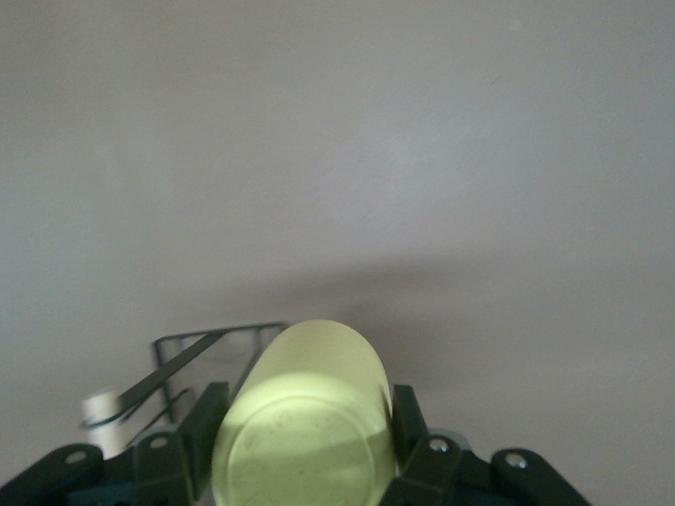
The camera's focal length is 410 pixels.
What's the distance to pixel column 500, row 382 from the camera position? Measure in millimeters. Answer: Roughly 369 millimeters
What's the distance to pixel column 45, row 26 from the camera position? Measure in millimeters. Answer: Roughly 381 millimeters
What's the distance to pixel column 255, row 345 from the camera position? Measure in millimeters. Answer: Roughly 388 millimeters
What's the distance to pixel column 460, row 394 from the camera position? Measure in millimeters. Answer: Roughly 374 millimeters
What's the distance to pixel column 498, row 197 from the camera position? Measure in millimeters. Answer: Roughly 355 millimeters
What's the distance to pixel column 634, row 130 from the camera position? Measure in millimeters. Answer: Roughly 338 millimeters
